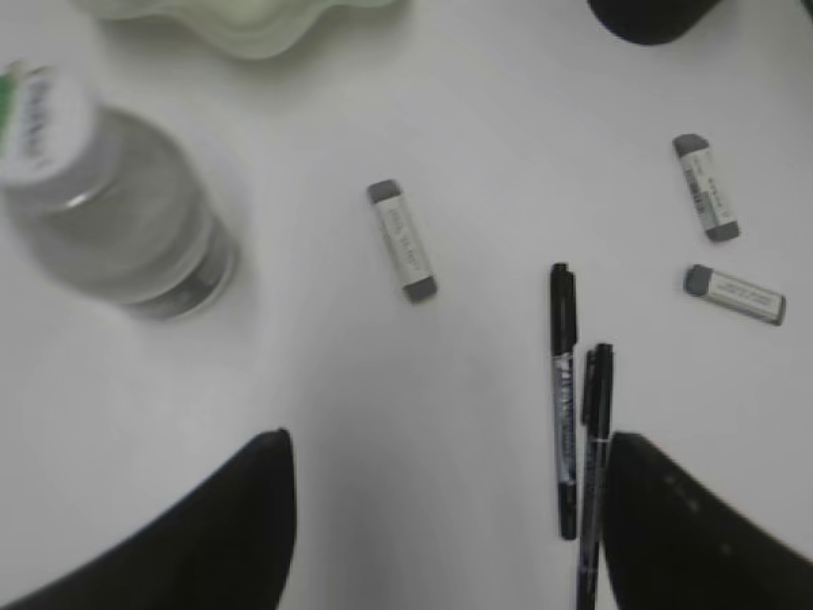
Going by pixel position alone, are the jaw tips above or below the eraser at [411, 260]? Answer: Below
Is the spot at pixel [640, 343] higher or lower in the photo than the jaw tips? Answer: Higher
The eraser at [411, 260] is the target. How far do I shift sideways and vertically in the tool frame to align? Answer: Left: 0.6 inches, then down: 1.0 inches
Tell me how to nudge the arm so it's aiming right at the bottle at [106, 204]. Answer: Left: 3.9 inches, then up: 1.3 inches
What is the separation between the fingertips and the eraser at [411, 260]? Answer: 8.8 inches
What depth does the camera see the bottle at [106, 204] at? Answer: 7.8 inches
